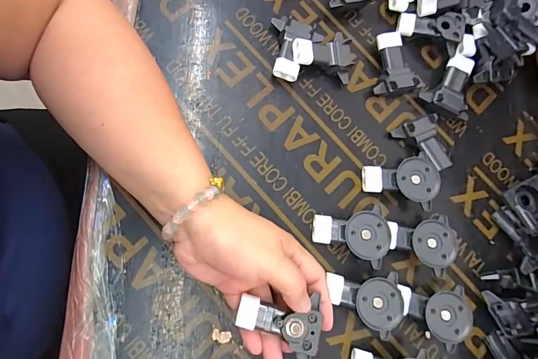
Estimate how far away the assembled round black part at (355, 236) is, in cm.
33.6
